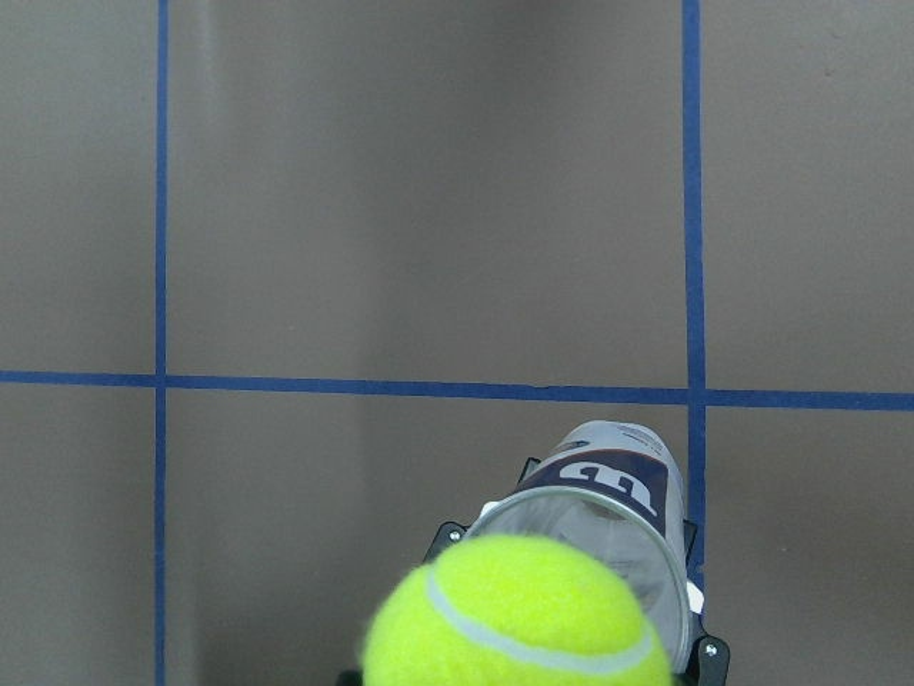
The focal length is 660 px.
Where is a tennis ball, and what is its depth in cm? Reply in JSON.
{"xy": [519, 610], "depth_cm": 12.0}
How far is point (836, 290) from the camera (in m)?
0.373
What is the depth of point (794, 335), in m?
0.379
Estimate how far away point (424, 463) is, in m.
0.451
